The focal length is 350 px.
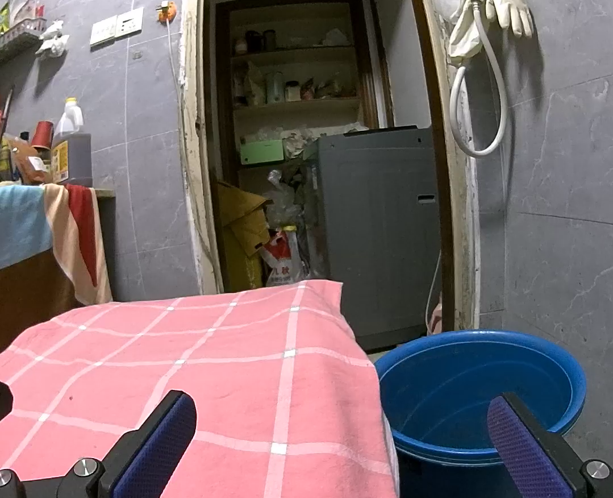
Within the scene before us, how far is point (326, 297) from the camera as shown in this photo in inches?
19.79

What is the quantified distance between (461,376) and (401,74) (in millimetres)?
1630

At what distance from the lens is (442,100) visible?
89.3 centimetres

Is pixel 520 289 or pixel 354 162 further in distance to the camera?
pixel 354 162

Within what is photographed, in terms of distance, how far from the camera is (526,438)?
72 millimetres

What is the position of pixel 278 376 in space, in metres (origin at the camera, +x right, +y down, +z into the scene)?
(-0.023, 0.099, 0.261)

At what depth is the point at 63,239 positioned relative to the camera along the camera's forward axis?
571 millimetres

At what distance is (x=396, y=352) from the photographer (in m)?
0.45

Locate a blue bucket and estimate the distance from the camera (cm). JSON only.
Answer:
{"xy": [478, 396], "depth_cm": 45.3}

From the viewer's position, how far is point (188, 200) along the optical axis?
2.801ft

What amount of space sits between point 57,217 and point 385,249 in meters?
1.06

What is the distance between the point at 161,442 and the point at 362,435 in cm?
18.0

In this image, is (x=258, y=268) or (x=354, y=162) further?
(x=258, y=268)

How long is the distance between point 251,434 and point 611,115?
2.477 feet

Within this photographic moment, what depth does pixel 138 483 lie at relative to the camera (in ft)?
0.20

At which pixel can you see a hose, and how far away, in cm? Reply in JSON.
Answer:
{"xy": [497, 73], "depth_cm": 70.3}

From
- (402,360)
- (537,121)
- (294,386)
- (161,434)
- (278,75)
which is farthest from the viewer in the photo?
(278,75)

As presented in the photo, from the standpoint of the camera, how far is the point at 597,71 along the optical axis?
0.44 metres

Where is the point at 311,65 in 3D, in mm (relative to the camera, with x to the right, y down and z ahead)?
(10, -1195, 2043)
